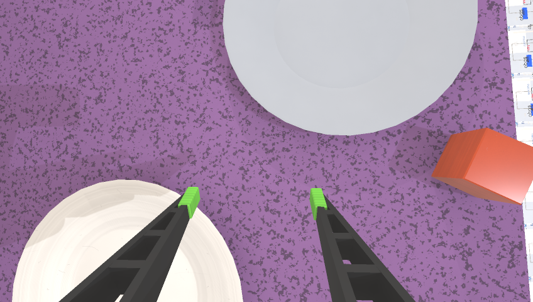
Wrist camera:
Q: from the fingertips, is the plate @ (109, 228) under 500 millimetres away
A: Yes.
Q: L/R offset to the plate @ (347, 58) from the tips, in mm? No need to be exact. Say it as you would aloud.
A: Eighty-seven millimetres right.
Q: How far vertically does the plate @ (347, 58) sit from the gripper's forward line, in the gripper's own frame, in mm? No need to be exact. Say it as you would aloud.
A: Fifty-seven millimetres up.
